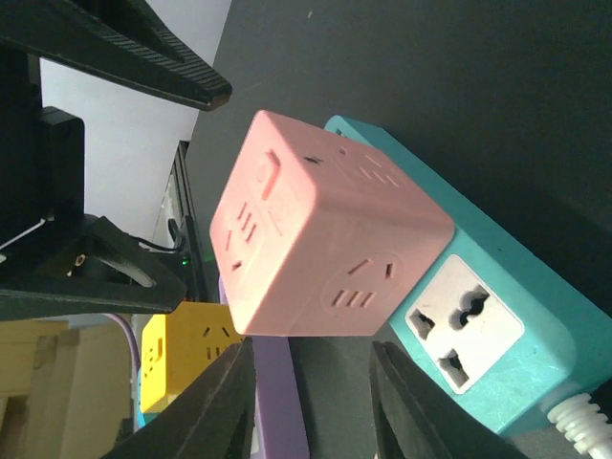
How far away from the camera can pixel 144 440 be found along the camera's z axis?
0.178ft

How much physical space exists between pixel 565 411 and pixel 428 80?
150 millimetres

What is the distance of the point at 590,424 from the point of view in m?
0.10

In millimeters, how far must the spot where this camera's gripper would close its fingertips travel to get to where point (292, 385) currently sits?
176

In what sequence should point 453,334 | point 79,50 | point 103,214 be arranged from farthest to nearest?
1. point 103,214
2. point 453,334
3. point 79,50

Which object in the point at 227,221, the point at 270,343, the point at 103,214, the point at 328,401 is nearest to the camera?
the point at 227,221

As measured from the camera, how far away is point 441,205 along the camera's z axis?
13.6 centimetres

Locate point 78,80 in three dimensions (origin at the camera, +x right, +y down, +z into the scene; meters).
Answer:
(-0.355, -0.238, 0.589)

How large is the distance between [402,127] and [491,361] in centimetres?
12.9

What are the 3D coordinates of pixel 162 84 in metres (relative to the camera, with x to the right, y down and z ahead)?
(-0.039, -0.041, 0.105)

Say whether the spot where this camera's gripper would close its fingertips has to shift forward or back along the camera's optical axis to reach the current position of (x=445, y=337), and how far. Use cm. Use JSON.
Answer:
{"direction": "forward", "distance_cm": 3.0}

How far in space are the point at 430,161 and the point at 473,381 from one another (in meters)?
0.10

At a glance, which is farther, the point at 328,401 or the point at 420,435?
the point at 328,401

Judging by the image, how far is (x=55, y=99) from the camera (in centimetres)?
60.3

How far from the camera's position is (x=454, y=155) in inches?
6.59

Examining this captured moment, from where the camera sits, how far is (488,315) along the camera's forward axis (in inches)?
4.45

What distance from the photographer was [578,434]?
10.4 cm

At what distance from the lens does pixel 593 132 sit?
0.397ft

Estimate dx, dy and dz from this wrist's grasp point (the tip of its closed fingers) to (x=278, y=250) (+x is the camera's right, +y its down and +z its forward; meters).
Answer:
(-0.009, -0.028, 0.012)

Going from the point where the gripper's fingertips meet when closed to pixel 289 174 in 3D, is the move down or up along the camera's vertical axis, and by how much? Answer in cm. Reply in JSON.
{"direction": "up", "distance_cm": 4.9}

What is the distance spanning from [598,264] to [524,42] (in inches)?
3.51

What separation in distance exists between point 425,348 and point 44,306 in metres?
0.15

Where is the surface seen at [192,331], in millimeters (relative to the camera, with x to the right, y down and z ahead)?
(-71, 65, 240)

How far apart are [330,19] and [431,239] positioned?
224 millimetres

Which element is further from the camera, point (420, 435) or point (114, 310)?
point (114, 310)

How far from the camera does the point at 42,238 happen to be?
0.545ft

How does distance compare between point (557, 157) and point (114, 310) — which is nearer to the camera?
point (557, 157)
